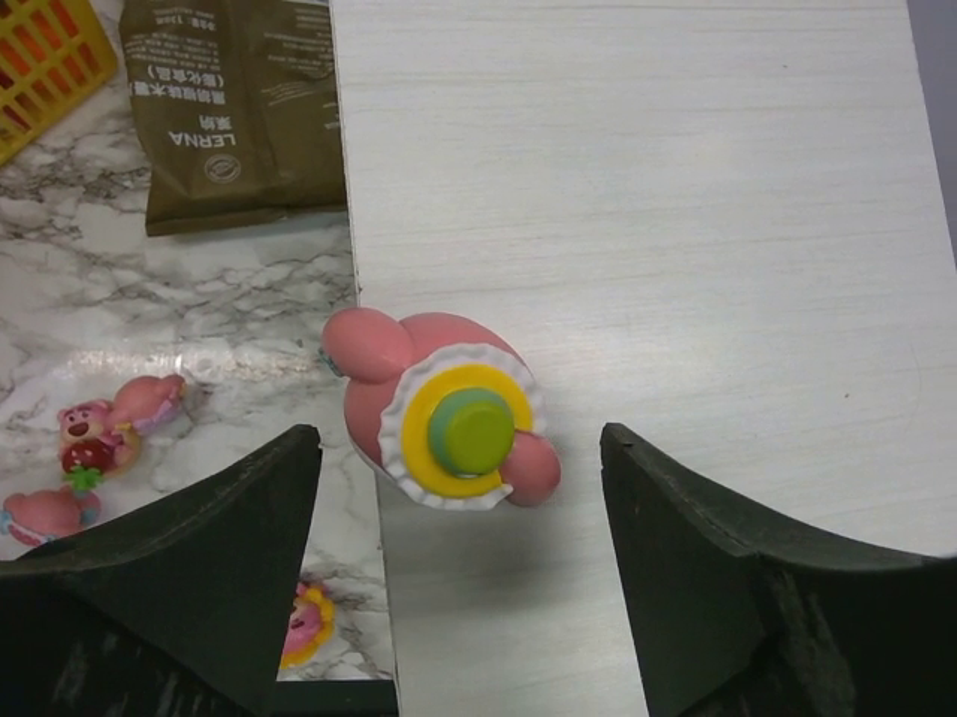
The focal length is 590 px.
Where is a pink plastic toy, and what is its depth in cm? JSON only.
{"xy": [443, 399], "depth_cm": 10.6}
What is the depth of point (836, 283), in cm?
18.8
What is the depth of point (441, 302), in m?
0.166
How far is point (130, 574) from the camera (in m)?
0.068
